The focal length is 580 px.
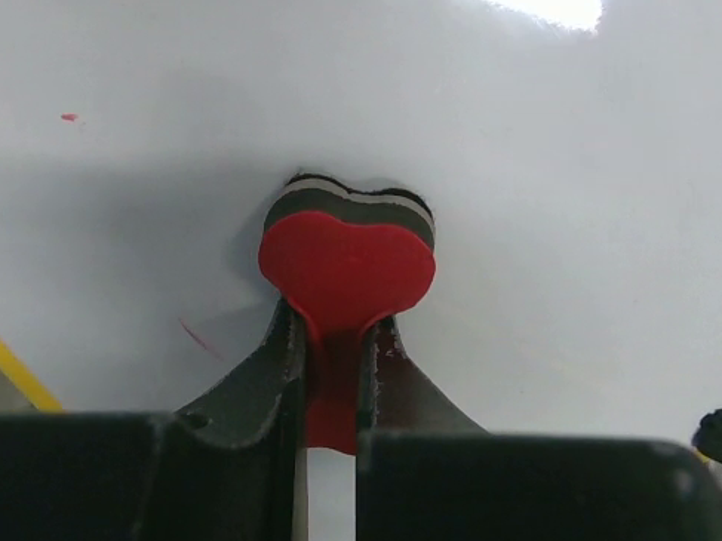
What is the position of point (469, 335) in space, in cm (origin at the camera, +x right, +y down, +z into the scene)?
(3.0, 1.8, 16.1)

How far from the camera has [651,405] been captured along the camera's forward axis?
0.17 meters

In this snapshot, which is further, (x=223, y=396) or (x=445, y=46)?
(x=445, y=46)

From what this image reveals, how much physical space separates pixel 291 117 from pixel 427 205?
0.128ft

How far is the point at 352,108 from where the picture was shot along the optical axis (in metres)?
0.13

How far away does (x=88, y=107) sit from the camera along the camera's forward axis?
0.426 ft

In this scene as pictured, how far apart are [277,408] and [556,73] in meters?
0.10

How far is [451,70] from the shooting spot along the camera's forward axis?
129 mm

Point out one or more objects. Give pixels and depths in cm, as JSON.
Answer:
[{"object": "thin red stroke", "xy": [191, 334], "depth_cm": 15.8}, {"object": "red heart-shaped eraser", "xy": [346, 266], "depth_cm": 12.1}]

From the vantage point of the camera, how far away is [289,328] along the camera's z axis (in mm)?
121

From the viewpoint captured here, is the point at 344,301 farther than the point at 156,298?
No

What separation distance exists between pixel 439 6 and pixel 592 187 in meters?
0.06

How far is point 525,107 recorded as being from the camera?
0.436 feet

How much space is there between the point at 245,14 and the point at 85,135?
0.153 ft

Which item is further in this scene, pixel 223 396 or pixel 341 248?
pixel 341 248

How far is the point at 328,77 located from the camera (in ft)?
0.42

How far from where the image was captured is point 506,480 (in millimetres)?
36

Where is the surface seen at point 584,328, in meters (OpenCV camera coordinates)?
(0.062, 0.016, 0.161)
